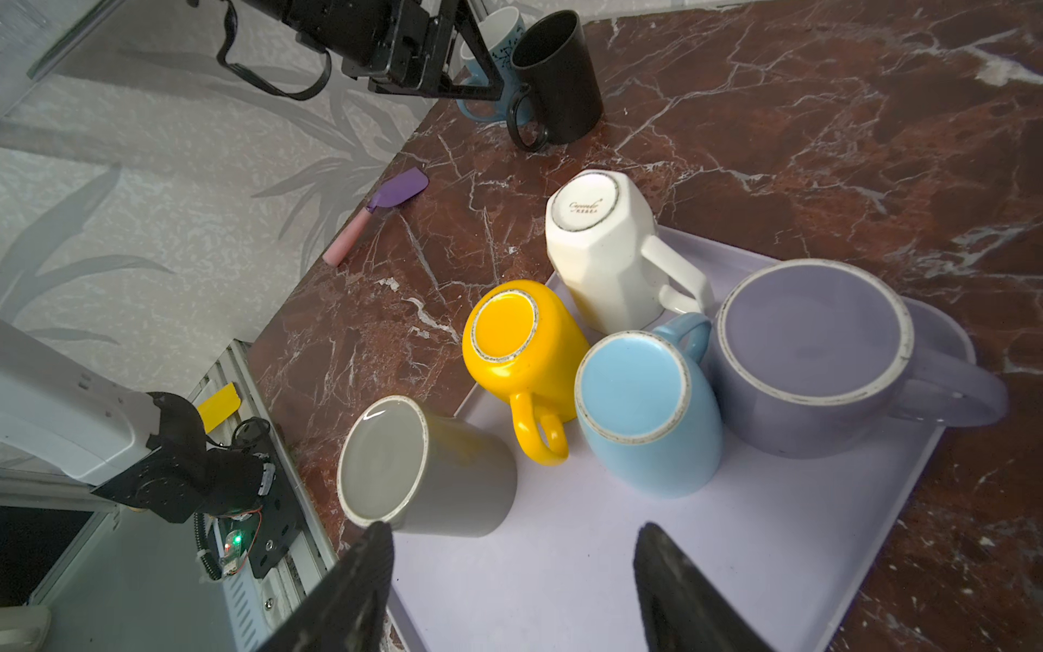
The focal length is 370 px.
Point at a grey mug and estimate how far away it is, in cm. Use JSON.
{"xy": [429, 469], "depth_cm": 21.6}
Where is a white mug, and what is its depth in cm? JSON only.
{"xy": [598, 254], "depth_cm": 23.7}
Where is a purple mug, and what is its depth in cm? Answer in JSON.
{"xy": [812, 362], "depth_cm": 17.1}
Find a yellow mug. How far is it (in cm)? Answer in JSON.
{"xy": [519, 344], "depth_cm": 23.8}
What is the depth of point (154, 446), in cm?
32.7
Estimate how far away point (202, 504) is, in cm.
37.5
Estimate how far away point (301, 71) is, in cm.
58.0
